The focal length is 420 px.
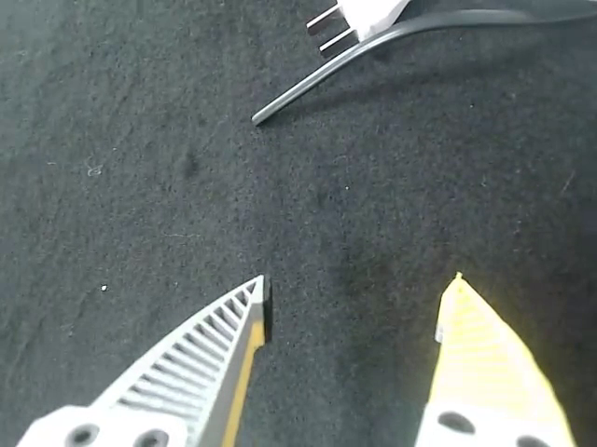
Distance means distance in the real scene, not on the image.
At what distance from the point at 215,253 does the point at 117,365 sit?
0.06 metres

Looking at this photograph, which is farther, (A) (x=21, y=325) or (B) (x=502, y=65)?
(A) (x=21, y=325)

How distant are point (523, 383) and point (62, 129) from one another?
21.2cm

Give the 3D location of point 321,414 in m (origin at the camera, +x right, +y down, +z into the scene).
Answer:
(0.011, 0.065, 0.141)

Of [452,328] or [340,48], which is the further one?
[340,48]

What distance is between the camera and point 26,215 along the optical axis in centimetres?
20.3

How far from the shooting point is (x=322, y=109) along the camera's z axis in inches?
6.41

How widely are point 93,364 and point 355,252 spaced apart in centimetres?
11.7

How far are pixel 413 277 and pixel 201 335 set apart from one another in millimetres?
73

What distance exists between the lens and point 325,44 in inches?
6.62

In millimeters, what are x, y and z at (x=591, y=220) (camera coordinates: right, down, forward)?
(91, 0, 127)

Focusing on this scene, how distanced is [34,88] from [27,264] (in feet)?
0.30

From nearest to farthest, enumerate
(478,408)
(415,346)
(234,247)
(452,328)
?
(478,408), (452,328), (415,346), (234,247)

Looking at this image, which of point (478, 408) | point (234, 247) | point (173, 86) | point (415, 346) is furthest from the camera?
point (173, 86)

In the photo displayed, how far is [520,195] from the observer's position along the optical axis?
0.13m

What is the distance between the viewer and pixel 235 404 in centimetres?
9.6

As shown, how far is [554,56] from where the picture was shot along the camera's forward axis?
0.457 ft

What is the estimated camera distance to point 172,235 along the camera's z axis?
17.4 centimetres

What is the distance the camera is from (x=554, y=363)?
12.3cm

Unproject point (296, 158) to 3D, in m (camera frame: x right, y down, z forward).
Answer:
(0.003, -0.023, 0.162)

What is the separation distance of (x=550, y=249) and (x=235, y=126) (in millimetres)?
120

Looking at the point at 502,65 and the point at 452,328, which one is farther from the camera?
the point at 502,65

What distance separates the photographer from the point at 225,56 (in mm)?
183
